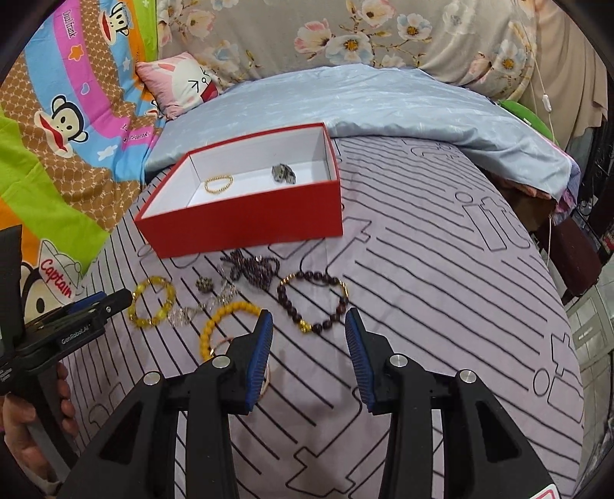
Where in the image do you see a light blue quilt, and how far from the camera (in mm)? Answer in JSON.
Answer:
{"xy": [365, 104], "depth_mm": 472}

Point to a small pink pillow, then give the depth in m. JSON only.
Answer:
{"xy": [180, 81], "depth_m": 0.686}

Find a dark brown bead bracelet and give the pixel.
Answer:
(313, 303)

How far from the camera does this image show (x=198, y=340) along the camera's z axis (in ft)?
0.62

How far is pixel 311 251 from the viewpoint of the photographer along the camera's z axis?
237 millimetres

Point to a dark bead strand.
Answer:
[251,267]

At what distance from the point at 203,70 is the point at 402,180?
1132 mm

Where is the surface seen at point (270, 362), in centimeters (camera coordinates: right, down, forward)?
(-2.9, 8.1, 17.1)

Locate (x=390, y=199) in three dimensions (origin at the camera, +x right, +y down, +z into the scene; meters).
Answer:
(0.100, -0.071, 0.272)

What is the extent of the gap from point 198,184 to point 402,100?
1.785 feet

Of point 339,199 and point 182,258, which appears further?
point 182,258

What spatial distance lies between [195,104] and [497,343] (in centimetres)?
118.3

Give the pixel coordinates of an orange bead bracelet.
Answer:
[226, 317]

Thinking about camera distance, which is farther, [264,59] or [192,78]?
[264,59]

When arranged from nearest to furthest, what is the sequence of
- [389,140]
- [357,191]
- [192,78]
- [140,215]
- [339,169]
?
[140,215] → [357,191] → [339,169] → [389,140] → [192,78]

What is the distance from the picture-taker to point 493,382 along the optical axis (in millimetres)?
124

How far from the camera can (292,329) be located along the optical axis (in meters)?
0.19

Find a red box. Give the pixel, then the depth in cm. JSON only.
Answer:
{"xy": [246, 223], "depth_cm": 22.5}

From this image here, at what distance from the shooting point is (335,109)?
447 millimetres

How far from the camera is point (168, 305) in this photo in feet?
0.71

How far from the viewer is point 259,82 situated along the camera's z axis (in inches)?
33.58

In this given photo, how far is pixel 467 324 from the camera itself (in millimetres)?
161

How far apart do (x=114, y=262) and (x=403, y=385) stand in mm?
391
